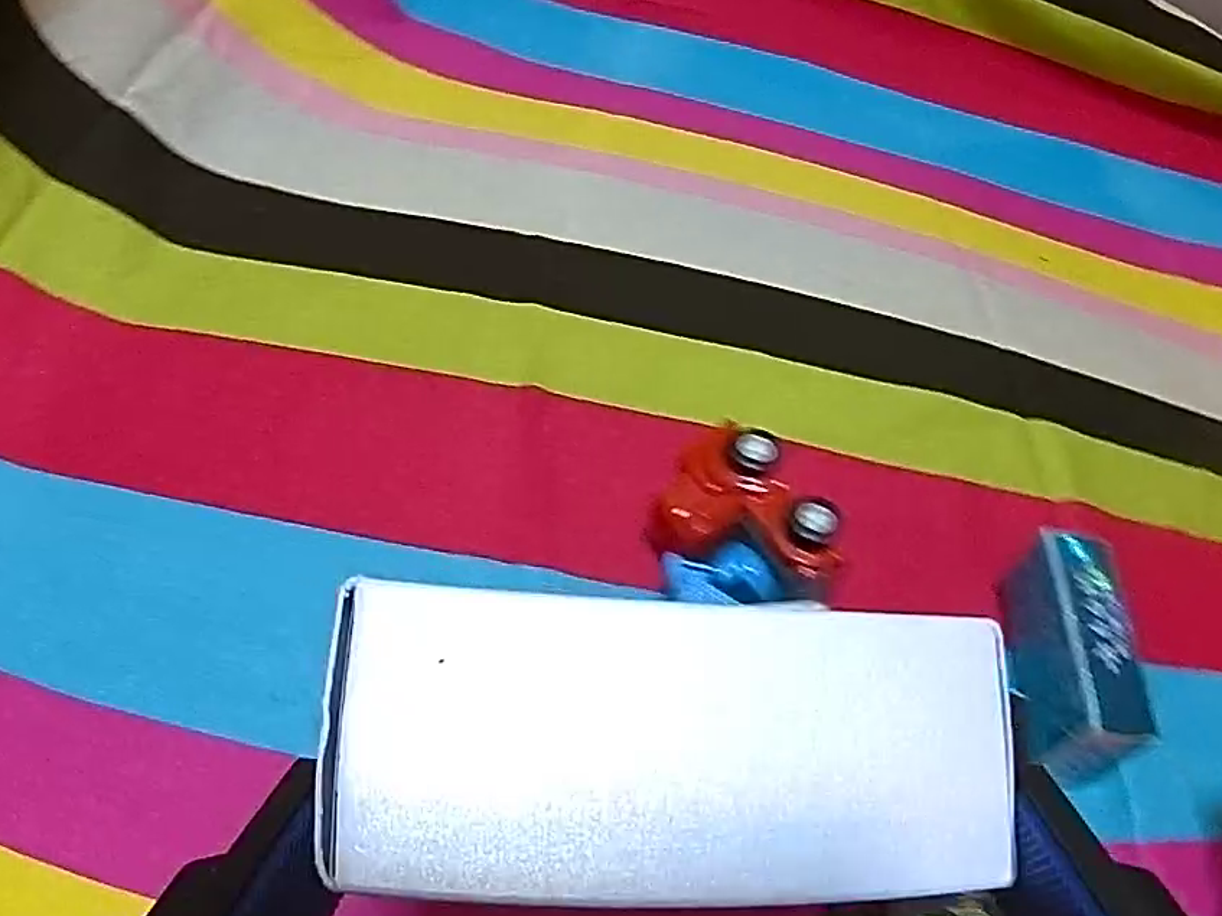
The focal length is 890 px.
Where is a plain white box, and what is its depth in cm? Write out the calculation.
Position in the image: (508, 747)
Opposite edges: (661, 904), (680, 603)
Size in the image = sqrt((680 - 661)**2 + (904 - 603)**2) = 302 px
Actual size ~ 3.4 cm
Depth = focal length * actual size / size in the image = 890 * 3.4 / 302 = 10.0 cm
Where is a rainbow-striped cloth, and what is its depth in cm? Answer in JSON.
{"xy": [300, 181], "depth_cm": 31.4}
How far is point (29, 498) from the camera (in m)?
0.20
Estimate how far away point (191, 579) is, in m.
0.21
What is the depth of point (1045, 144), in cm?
50.1
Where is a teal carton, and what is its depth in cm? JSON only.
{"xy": [1078, 675], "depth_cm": 21.9}
